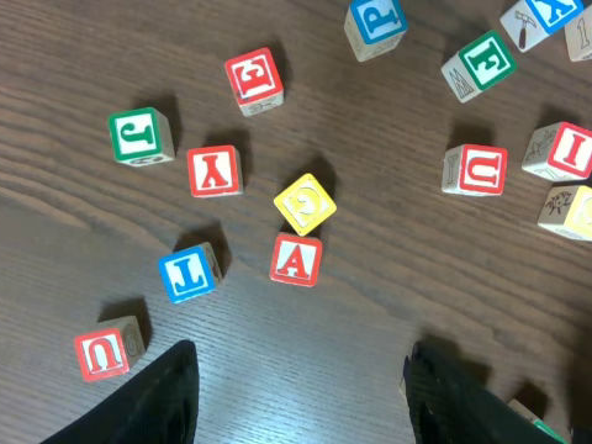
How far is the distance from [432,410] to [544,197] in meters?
0.266

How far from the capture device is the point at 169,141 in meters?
0.274

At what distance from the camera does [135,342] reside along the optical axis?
10.86 inches

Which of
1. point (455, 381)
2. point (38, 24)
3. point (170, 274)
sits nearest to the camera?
point (455, 381)

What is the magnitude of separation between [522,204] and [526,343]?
10.3cm

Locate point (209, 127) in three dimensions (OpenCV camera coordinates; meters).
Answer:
(-0.061, -0.067, 0.284)

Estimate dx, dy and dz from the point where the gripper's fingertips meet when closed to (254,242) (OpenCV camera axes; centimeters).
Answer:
(-2.9, -1.9, 19.2)

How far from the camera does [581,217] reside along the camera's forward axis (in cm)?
26.0

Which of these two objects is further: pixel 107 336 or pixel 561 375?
pixel 561 375

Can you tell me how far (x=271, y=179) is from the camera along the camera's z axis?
286 millimetres

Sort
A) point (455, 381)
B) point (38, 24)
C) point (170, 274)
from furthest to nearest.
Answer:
1. point (38, 24)
2. point (170, 274)
3. point (455, 381)

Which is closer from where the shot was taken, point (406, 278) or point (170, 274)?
point (170, 274)

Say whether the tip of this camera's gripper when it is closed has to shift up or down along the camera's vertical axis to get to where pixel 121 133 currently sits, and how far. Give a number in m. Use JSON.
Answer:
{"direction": "up", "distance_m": 0.089}

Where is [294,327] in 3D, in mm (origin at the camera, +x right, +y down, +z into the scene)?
(-1, 76, 289)

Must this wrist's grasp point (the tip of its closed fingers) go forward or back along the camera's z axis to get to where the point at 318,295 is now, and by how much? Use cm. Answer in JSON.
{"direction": "forward", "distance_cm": 19.4}

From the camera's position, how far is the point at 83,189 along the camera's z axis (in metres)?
0.284

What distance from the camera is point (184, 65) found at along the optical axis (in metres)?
0.282

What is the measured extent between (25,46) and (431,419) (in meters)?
0.337

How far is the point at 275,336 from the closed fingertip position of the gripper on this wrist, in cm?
20.1

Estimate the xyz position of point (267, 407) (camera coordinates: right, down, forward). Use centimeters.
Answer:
(-2.1, 13.5, 29.1)

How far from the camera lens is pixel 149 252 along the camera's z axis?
0.286m

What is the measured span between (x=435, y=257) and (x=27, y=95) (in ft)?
1.023

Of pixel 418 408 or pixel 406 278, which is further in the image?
pixel 406 278

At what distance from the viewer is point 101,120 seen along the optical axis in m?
0.282

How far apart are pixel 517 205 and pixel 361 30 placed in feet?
0.544

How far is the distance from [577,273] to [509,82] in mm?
149

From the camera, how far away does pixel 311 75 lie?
0.283 meters
